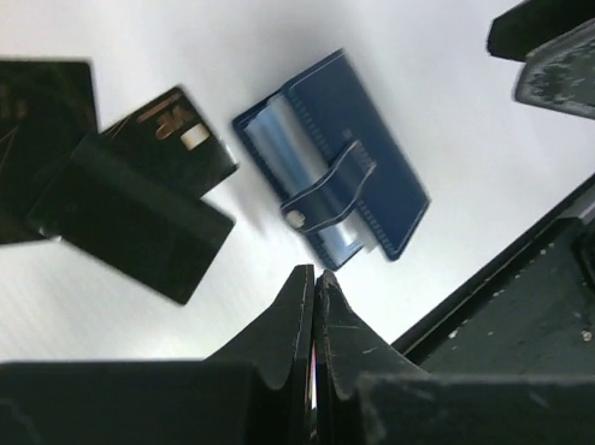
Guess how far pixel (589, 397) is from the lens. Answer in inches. 1.2 in
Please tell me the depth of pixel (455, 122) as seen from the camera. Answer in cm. 31.5 cm
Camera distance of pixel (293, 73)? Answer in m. 0.268 m
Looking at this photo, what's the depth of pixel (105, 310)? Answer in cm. 22.9 cm
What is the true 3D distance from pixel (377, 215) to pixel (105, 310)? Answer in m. 0.141 m
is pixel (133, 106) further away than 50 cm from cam No
